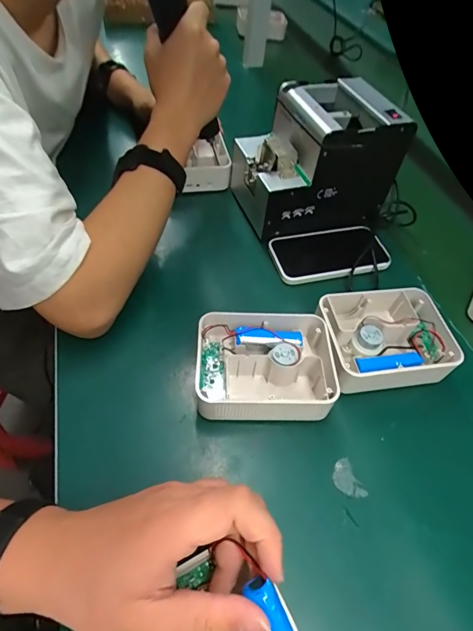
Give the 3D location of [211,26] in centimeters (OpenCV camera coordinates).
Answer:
(-6.5, -75.6, 101.0)

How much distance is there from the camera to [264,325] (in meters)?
0.391

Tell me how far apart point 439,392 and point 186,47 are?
44.1 centimetres

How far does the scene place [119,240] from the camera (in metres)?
0.360

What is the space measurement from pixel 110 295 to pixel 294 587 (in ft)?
0.938

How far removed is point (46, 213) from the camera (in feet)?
1.070

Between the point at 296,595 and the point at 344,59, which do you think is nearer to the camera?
the point at 296,595

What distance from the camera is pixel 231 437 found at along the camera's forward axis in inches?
13.86

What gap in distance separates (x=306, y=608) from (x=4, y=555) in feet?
0.684

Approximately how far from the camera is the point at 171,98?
1.372 feet

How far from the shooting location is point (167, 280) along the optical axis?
0.499 m

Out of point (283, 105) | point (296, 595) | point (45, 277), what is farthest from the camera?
point (283, 105)

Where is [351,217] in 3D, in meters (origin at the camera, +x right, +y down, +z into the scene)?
(0.156, -0.133, 0.527)

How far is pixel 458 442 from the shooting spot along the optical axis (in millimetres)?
361

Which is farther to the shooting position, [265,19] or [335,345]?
[265,19]

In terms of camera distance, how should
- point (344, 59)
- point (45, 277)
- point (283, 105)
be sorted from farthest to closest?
point (344, 59)
point (283, 105)
point (45, 277)

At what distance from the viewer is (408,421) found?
1.217 feet

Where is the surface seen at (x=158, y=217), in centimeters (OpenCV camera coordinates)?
(-8.2, -10.3, 40.6)

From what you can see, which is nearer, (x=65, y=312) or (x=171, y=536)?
(x=171, y=536)

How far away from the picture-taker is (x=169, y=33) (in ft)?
1.372

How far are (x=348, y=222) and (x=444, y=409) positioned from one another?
0.272 m

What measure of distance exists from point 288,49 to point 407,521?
3.672 feet

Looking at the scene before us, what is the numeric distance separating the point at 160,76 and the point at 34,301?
29.1 centimetres
